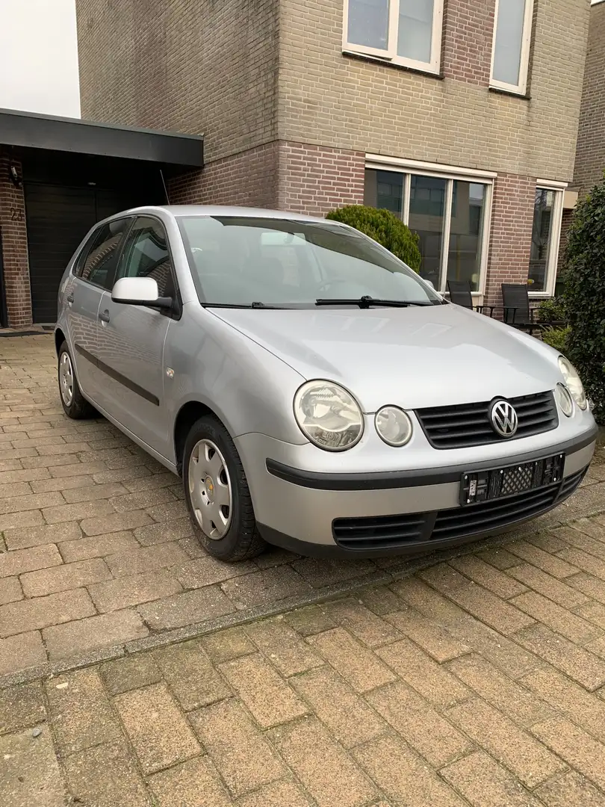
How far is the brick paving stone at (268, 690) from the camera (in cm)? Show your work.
Opposite edges: (242, 658), (287, 721)
Actual span ≈ 26.1 cm
Span in the image = √((287 − 242)² + (721 − 658)²) = 77 px
Focal length ≈ 650 px
Depth = focal length × actual span ÷ span in the image = 650 × 26.1 ÷ 77 = 220.3 cm
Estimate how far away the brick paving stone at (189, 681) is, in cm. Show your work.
Opposite edges: (174, 647), (208, 704)
Actual span ≈ 23.3 cm
Span in the image = √((208 − 174)² + (704 − 647)²) = 66 px
Depth = focal length × actual span ÷ span in the image = 650 × 23.3 ÷ 66 = 229.5 cm
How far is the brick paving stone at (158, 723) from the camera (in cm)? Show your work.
Opposite edges: (141, 689), (174, 764)
Actual span ≈ 25.4 cm
Span in the image = √((174 − 141)² + (764 − 689)²) = 82 px
Depth = focal length × actual span ÷ span in the image = 650 × 25.4 ÷ 82 = 201.3 cm
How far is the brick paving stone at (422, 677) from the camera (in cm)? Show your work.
Opposite edges: (389, 644), (459, 702)
Actual span ≈ 31.9 cm
Span in the image = √((459 − 389)² + (702 − 644)²) = 91 px
Depth = focal length × actual span ÷ span in the image = 650 × 31.9 ÷ 91 = 227.9 cm
